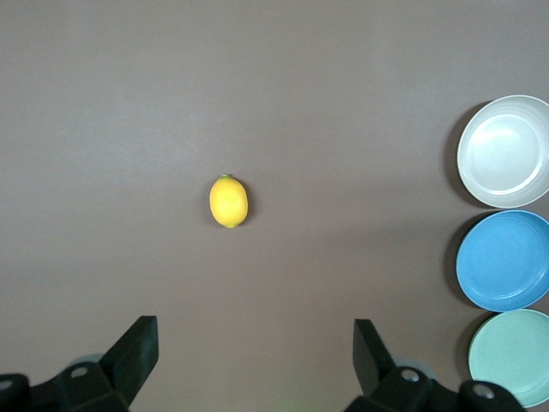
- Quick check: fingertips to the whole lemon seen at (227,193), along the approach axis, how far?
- 37.0 cm
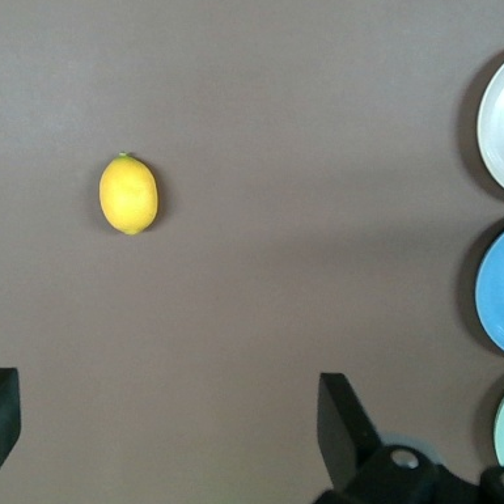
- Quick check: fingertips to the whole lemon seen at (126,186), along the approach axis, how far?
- 36.9 cm
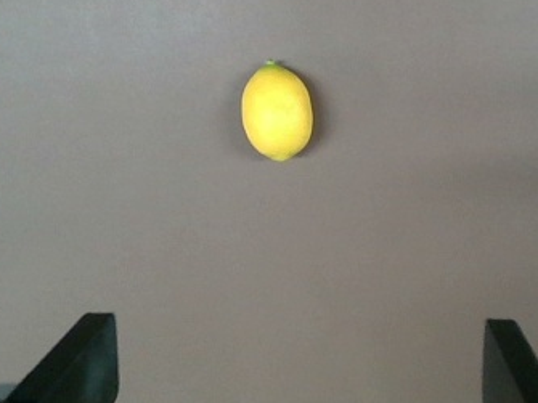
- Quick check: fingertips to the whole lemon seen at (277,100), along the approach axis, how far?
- 37.1 cm
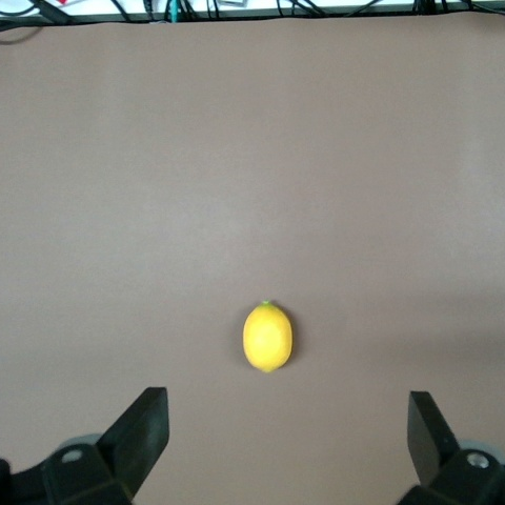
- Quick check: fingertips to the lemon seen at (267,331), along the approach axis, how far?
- 32.9 cm
